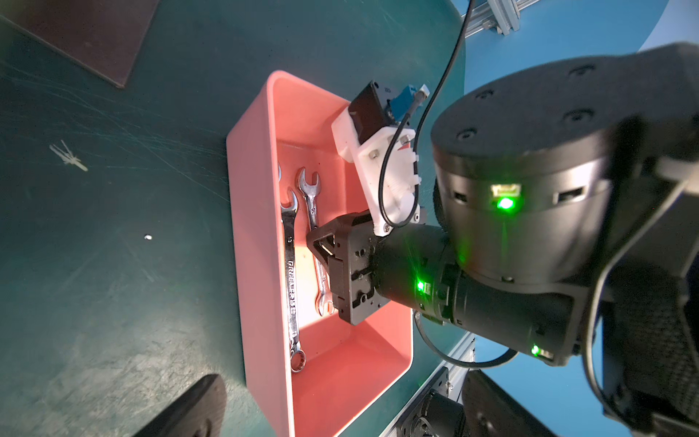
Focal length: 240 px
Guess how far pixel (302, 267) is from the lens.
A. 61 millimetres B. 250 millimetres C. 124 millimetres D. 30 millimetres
B. 250 millimetres
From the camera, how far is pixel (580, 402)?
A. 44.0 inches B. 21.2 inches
B. 21.2 inches
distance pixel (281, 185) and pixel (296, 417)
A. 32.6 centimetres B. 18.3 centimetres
B. 18.3 centimetres
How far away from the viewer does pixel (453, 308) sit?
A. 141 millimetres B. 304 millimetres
A. 141 millimetres
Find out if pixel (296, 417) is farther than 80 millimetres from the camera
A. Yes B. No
A. Yes
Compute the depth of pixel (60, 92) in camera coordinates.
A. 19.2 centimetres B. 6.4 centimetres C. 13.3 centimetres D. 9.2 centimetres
C. 13.3 centimetres
